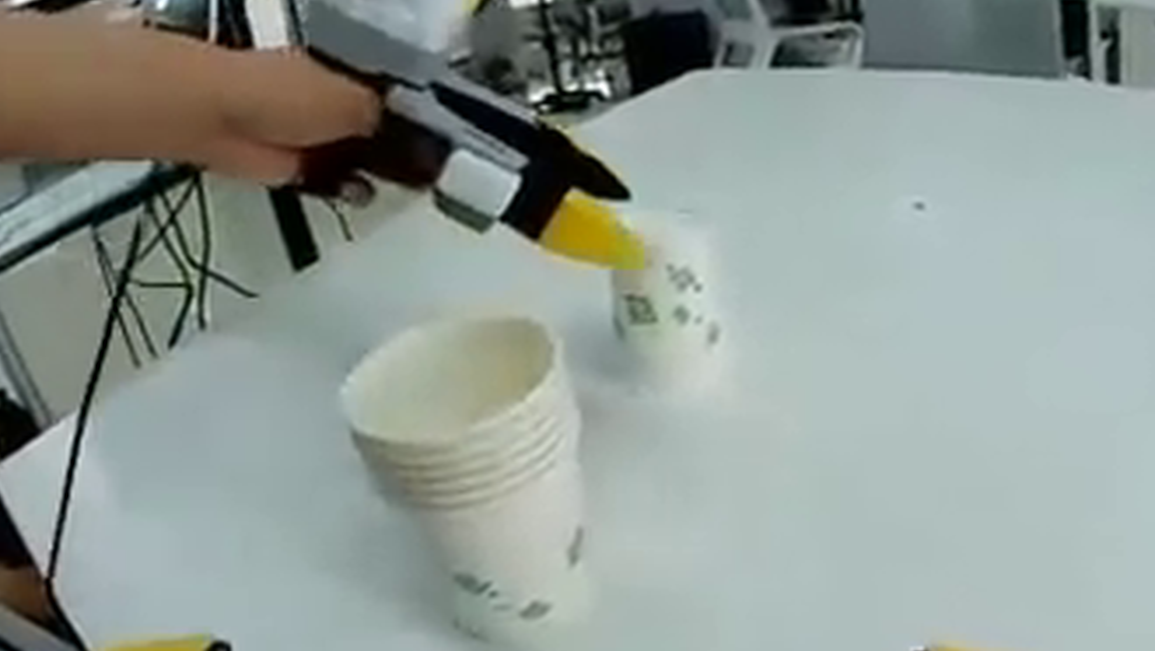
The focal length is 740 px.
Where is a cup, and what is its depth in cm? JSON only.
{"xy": [502, 418], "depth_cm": 20.9}
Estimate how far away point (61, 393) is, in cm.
187.3
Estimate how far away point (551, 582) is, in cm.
24.8
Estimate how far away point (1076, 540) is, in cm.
23.5
